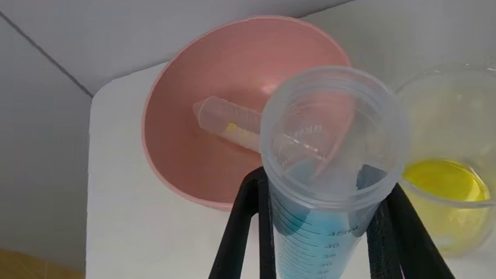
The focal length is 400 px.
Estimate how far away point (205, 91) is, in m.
0.316
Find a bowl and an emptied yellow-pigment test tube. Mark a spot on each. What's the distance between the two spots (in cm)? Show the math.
Bowl: pixel (190, 130), depth ~ 31.2 cm
Emptied yellow-pigment test tube: pixel (229, 124), depth ~ 29.8 cm
Offset across the image ~ 3.3 cm
Depth offset = 31.2 - 29.8 = 1.4 cm
Total distance = sqrt(offset across the image**2 + depth offset**2) = sqrt(3.3**2 + 1.4**2) = 3.6 cm
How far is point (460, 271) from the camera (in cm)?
26.8
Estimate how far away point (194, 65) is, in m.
0.301
